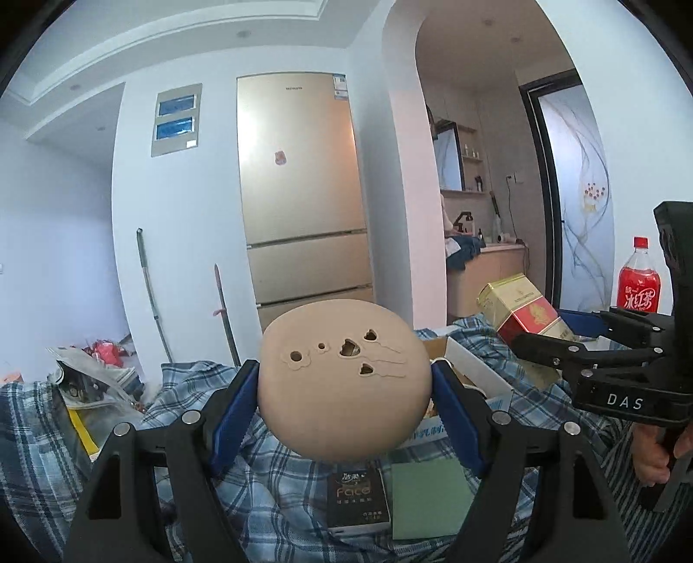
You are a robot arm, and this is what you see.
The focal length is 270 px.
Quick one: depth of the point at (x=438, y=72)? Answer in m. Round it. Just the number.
1.52
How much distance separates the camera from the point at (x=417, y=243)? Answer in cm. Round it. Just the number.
132
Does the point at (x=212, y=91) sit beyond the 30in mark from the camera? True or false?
true
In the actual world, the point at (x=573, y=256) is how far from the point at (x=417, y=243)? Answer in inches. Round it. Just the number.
51
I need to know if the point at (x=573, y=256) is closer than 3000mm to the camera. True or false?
true
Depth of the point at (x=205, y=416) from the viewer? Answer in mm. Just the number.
73
